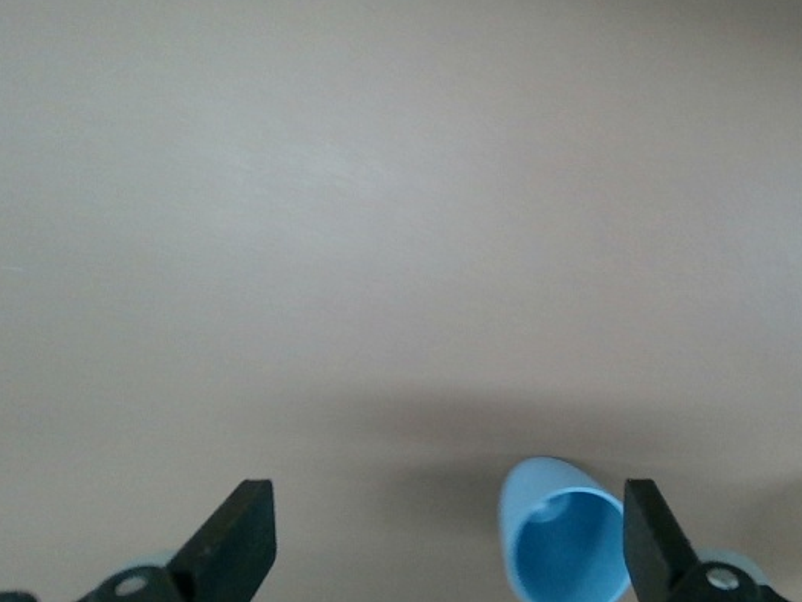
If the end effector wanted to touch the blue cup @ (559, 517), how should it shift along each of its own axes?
right by 62 mm / down by 140 mm / forward by 249 mm

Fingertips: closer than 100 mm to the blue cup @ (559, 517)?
nope

